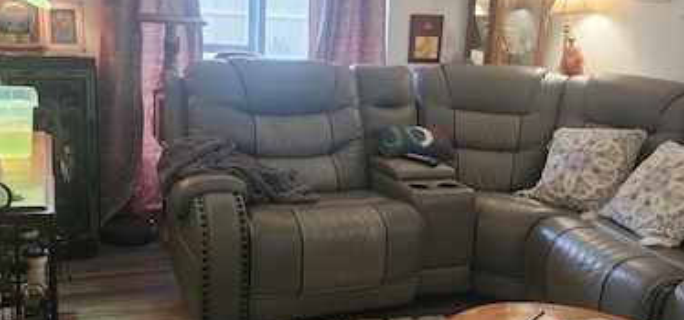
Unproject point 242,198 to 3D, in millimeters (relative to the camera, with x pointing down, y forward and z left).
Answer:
(147, 2861, 379)

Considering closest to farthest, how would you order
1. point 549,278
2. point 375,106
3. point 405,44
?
point 549,278 → point 375,106 → point 405,44

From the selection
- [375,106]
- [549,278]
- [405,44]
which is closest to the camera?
[549,278]

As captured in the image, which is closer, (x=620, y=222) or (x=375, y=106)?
(x=620, y=222)

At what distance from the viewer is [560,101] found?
3.77 metres

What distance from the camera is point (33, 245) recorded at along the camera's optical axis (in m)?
2.07

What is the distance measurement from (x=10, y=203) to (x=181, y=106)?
5.59ft

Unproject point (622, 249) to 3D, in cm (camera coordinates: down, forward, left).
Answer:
(33, 271, -104)

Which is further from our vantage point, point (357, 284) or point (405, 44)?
point (405, 44)

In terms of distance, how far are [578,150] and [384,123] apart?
935mm

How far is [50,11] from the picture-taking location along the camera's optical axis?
12.2 feet

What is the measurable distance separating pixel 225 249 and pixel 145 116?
149 cm

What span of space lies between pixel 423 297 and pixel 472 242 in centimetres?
34

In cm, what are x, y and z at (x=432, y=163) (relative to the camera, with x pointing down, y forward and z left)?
(2, 340, -42)

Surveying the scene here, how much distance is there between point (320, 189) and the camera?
3452 mm

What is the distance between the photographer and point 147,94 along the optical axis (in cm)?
397

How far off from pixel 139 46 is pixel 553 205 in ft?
7.20

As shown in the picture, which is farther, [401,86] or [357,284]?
[401,86]

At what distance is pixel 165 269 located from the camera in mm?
3575

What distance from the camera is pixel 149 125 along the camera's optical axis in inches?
158

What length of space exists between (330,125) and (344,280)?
0.89 m

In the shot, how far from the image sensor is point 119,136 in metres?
3.89

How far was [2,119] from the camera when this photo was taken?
6.15 ft
